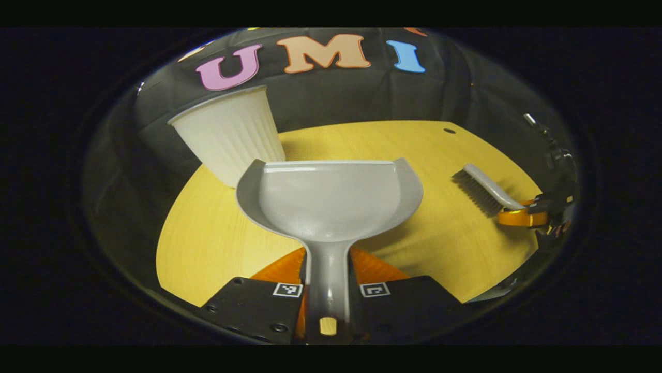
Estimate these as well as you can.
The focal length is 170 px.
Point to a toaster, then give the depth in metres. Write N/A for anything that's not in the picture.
N/A
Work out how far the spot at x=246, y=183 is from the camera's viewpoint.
about 0.167 meters
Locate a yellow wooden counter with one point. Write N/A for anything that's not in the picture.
x=217, y=238
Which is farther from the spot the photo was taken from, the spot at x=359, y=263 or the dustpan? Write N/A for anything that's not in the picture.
the dustpan
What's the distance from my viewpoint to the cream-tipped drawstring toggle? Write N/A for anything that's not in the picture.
N/A
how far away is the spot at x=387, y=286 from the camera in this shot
about 0.068 meters
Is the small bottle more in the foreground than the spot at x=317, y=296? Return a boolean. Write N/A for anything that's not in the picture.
N/A
